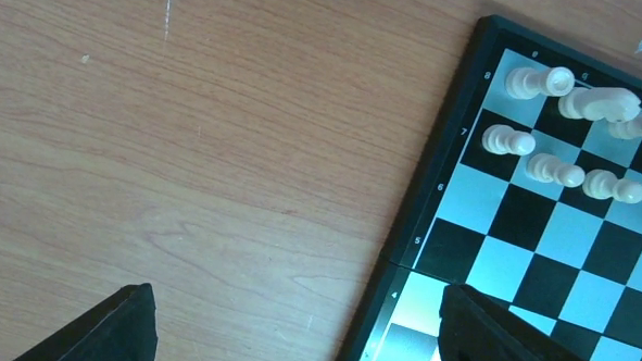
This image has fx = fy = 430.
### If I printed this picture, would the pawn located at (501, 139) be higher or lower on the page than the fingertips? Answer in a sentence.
In the picture, the pawn located at (501, 139) appears higher than the fingertips.

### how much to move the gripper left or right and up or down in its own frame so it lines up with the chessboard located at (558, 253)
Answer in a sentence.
Move the gripper 0.148 m to the right and 0.079 m down.

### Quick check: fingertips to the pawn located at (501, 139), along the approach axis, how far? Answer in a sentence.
The pawn located at (501, 139) is 0.126 m ahead.

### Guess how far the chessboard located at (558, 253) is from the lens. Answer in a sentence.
It's 0.240 m away.

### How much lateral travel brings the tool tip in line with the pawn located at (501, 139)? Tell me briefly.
Just about 0.102 m to the right.

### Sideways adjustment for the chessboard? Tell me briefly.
From here, 0.148 m to the right.

